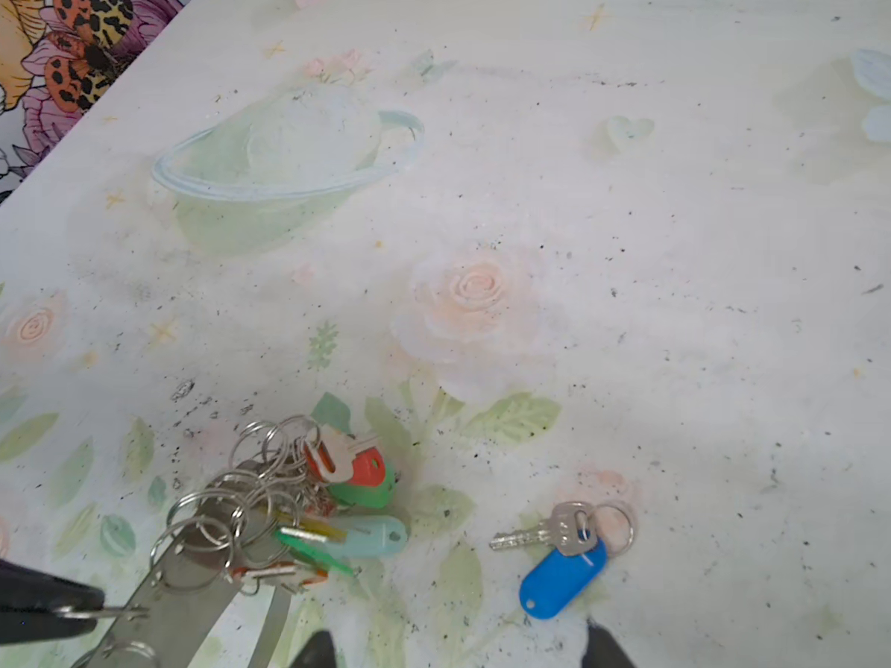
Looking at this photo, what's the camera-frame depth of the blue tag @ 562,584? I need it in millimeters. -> ~237 millimeters
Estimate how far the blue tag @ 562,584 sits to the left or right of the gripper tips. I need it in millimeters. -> Right by 52 millimeters
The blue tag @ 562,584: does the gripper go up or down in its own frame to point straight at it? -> Down
